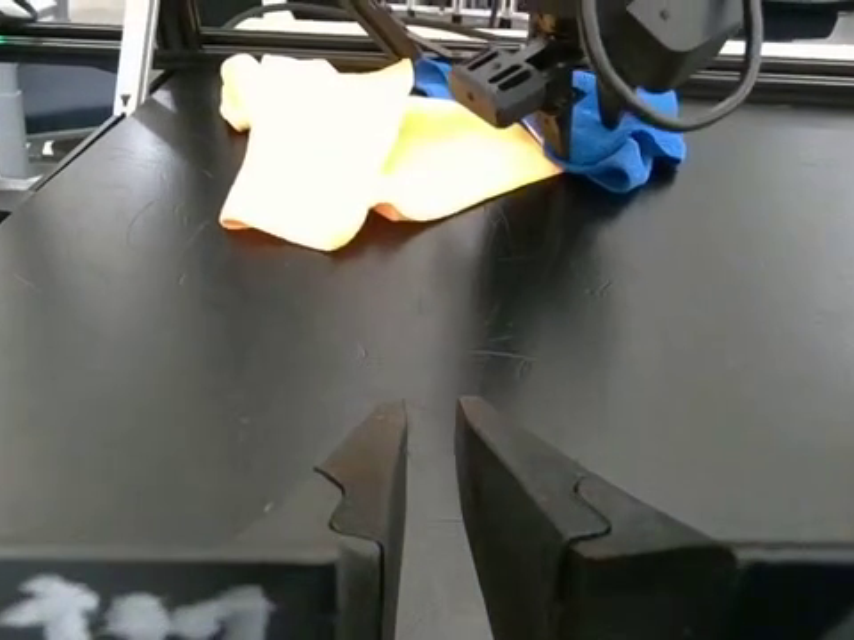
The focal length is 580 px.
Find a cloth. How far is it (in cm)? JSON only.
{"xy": [360, 148], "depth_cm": 37.7}
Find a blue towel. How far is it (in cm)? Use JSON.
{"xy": [616, 153], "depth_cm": 37.5}
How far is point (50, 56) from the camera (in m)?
0.581
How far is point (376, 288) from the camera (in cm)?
31.3
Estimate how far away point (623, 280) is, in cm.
32.2
